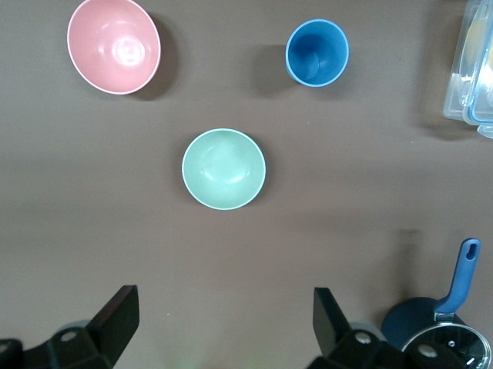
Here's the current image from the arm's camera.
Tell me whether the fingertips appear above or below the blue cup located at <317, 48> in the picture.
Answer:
below
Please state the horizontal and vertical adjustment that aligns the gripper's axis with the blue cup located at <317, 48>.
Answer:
4.8 inches right; 9.4 inches up
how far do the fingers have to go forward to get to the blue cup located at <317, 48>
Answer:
approx. 13.0 inches
